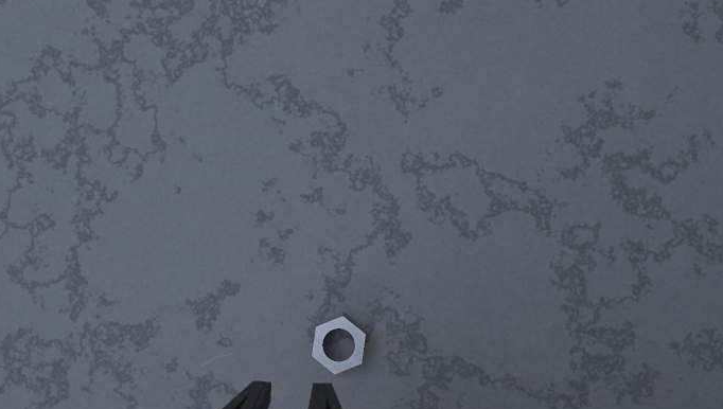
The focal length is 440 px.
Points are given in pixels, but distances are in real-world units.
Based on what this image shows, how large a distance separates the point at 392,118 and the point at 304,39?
6.7 centimetres

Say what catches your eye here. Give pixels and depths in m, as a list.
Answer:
- nut [331, 357]: 0.225 m

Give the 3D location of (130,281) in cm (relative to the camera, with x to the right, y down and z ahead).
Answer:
(-12.7, 4.2, 23.5)

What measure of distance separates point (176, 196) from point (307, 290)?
3.54 inches

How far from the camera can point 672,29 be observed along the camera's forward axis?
0.251m

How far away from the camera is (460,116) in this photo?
0.804 feet

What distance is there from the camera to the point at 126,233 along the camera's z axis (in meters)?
0.236

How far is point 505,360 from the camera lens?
23.7 centimetres

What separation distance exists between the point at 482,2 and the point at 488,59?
1.31 inches

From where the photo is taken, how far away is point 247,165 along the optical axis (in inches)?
9.46

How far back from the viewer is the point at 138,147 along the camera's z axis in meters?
0.240

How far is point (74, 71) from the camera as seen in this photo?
24.1 cm

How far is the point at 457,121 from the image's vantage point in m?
0.245

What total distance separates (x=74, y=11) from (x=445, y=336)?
278 millimetres

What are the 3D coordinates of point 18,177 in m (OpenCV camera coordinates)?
(-0.193, -0.015, 0.237)
